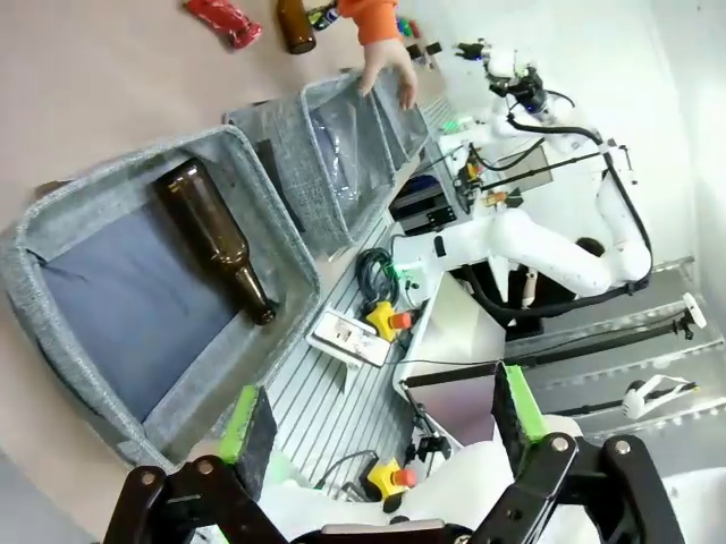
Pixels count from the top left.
What's the range from the camera to the surface at (94, 507)? Answer in millimeters.
~243 mm.

What's the camera depth reading for the surface at (675, 245)? Answer in millimeters.
~3106 mm.

How much further from the camera does the surface at (526, 231) appear to be than the surface at (457, 464)? Answer in millimeters.
~526 mm.

